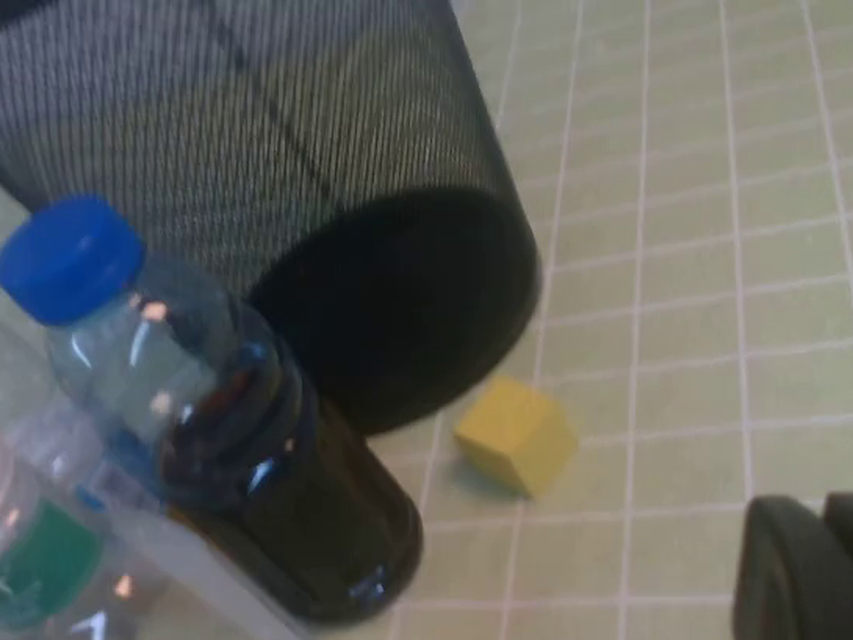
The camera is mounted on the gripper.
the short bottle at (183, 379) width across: 6 centimetres
